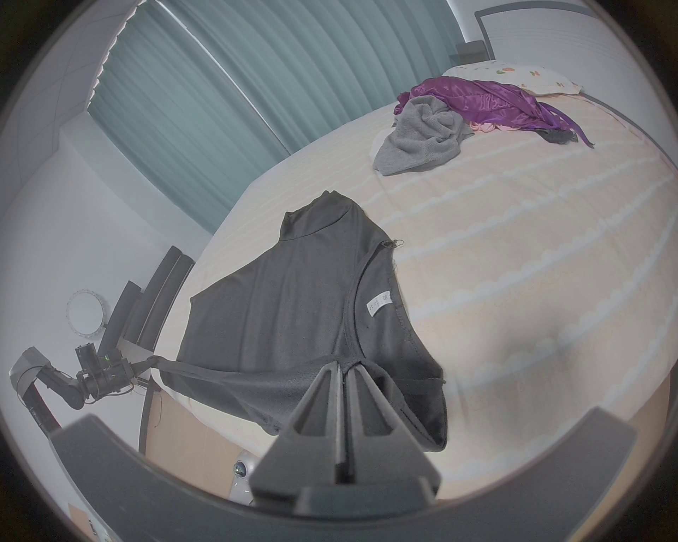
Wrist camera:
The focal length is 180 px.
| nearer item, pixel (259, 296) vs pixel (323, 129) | pixel (259, 296) |
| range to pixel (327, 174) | 519 millimeters |
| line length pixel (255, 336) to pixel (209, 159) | 2026 millimeters |
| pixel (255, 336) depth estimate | 272 millimeters |
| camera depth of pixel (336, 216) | 344 millimeters |
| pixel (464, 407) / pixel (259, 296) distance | 339 millimeters |
